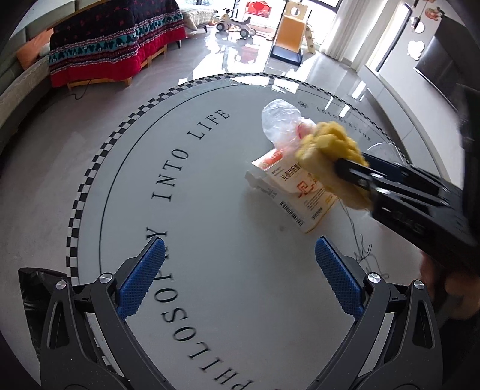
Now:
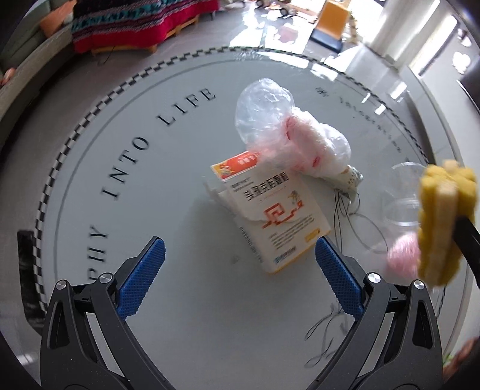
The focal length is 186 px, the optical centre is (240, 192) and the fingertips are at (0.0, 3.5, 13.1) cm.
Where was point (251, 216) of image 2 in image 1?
[290, 190]
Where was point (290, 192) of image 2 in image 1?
[307, 173]
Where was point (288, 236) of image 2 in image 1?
[314, 201]
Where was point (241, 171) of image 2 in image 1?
[274, 163]
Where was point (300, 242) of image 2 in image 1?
[323, 204]
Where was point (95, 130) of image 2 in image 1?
[126, 147]
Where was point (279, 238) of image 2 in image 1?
[310, 203]
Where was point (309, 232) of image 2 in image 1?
[326, 197]
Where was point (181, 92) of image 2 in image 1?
[201, 113]
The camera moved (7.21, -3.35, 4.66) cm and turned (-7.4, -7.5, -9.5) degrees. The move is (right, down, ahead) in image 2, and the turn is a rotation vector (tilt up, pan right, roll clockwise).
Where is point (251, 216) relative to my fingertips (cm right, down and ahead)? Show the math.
Match in image 1: (290, 190)
Lens distortion: small
Without the rotation = (290, 190) rotated by (7.4, 7.5, 9.5) degrees = (319, 176)
Parallax in x = 319 - 251 = 68 px
Pixels from centre = 319 - 240 = 79 px
Depth = (focal length * move right - pixels from centre * move ahead) / parallax = (186 * 7.21 - 79 * 4.66) / 68 = (1341.06 - 368.14) / 68 = 972.92 / 68 = 14.3 cm
Right of the camera = (x - centre x) * depth / focal length = (251 - 240) * 14.3 / 186 = 0.8 cm
Down from the camera = (y - centre y) * depth / focal length = (216 - 192) * 14.3 / 186 = 1.8 cm
From the fingertips = (right, down, depth) - fingertips = (0.8, 1.8, 14.3) - (0.0, 3.5, 13.1) = (0.8, -1.7, 1.2) cm
If I closed now, would that point be between the fingertips? no
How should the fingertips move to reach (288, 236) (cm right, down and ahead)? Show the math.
Match in image 1: (314, 201)
Lens distortion: too large to triangulate
Estimated depth: about 14.0 cm
Right of the camera = (x - centre x) * depth / focal length = (288 - 240) * 14.0 / 186 = 3.6 cm
Down from the camera = (y - centre y) * depth / focal length = (236 - 192) * 14.0 / 186 = 3.3 cm
From the fingertips = (right, down, depth) - fingertips = (3.6, 3.3, 14.0) - (0.0, 3.5, 13.1) = (3.6, -0.2, 0.9) cm
If I closed now, would that point be between the fingertips? maybe
